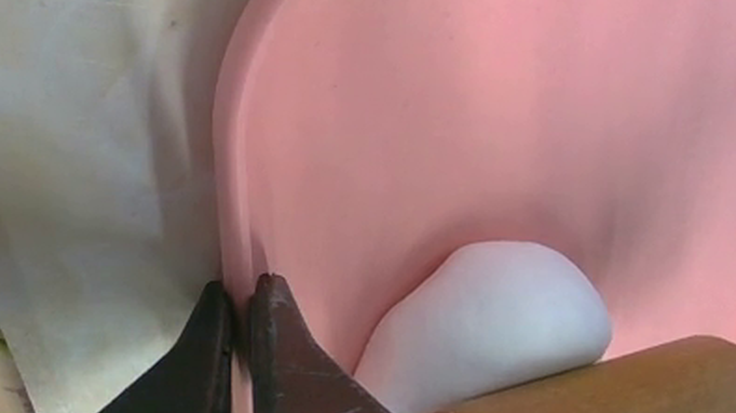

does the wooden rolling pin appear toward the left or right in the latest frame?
Right
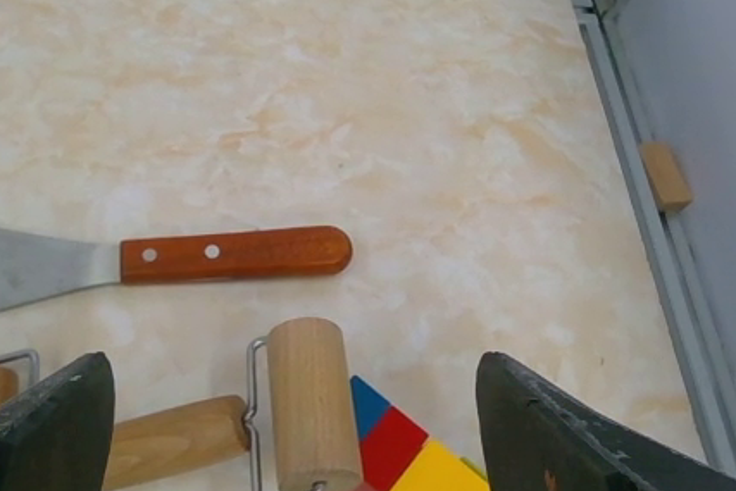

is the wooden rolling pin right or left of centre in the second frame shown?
Left
